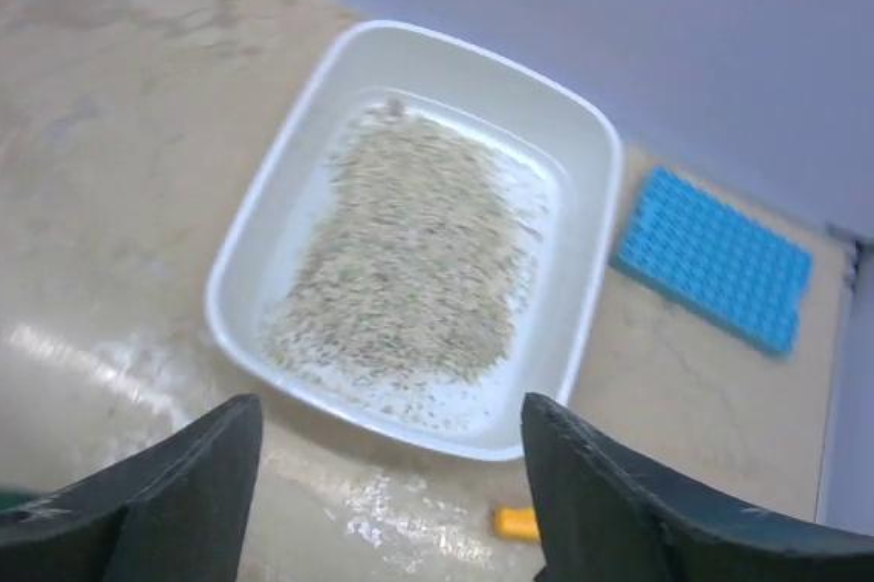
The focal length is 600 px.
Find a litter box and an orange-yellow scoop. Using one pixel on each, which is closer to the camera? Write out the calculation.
Litter box: pixel (553, 135), depth ≈ 58.1 cm
Orange-yellow scoop: pixel (515, 524), depth ≈ 45.9 cm
Compare the depths: 45.9 < 58.1
Closer to the camera: orange-yellow scoop
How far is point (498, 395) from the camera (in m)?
0.512
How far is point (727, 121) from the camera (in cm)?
62.2
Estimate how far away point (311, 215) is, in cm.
53.7
